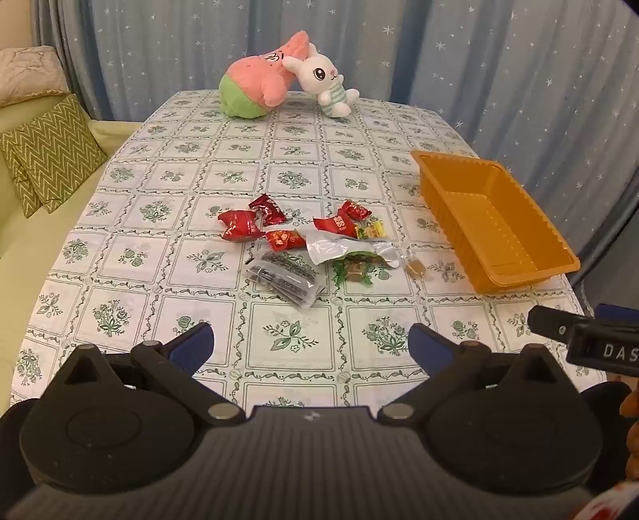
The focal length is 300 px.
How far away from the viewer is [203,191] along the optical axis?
1.396 feet

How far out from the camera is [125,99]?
1.008m

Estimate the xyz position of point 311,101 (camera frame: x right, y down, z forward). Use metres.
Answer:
(0.001, -0.403, 0.720)

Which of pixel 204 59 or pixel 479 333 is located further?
pixel 204 59

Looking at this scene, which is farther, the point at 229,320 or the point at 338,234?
the point at 338,234

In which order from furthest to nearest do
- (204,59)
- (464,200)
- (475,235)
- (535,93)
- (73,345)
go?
(204,59) → (535,93) → (464,200) → (475,235) → (73,345)

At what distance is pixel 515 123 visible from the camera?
762mm

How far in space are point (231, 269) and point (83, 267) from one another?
20.7 cm

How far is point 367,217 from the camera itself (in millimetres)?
407

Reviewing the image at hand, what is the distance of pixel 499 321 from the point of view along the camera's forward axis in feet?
1.046

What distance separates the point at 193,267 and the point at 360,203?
0.256 metres

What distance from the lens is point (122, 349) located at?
0.251m

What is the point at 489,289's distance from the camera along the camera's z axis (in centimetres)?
32.7

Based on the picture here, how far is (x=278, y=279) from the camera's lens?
0.310 m

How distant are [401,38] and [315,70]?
1.082 ft

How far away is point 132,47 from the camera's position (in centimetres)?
82.1

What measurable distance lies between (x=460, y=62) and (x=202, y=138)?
0.775 metres

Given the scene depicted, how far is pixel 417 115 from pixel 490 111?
1.030ft

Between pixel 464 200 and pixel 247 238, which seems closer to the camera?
pixel 247 238

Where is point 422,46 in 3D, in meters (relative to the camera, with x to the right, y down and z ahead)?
(0.340, -0.629, 0.704)

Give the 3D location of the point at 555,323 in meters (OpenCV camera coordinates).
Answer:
(0.155, 0.045, 0.138)

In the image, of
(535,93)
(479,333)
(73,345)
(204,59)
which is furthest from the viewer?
(204,59)

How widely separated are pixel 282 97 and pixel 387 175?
256 millimetres
